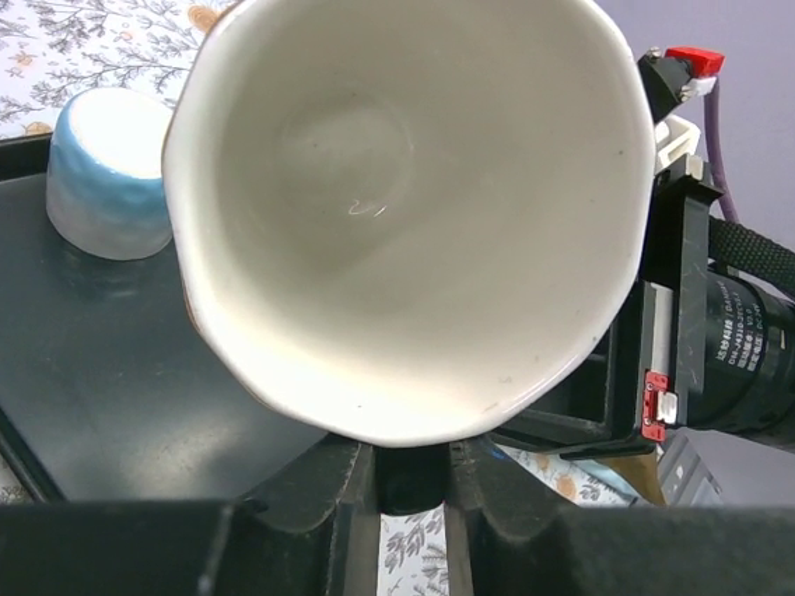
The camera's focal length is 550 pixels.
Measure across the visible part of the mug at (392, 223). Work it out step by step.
Actual size ≈ 8.1 cm
Edge pixels: (172, 223), (644, 223)
Apparent size = 644 - 172 = 472 px
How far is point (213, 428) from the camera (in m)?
0.389
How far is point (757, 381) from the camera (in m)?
0.184
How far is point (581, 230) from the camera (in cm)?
11.0
